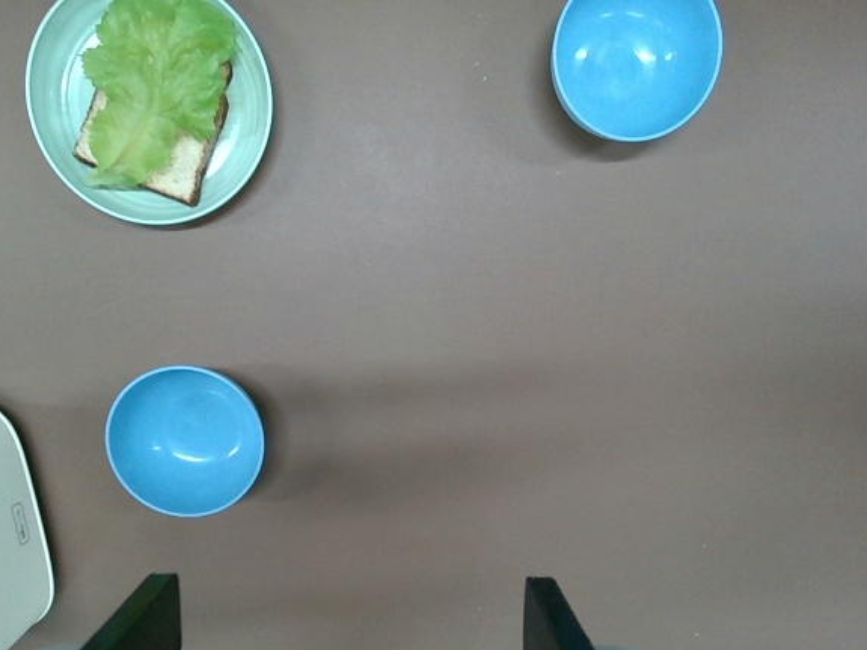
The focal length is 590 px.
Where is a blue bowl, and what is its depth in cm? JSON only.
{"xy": [637, 64], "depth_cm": 49.4}
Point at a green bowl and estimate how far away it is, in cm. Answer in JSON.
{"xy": [58, 86], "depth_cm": 48.5}
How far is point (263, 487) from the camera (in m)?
0.56
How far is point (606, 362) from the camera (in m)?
0.55
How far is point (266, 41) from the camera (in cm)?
49.3
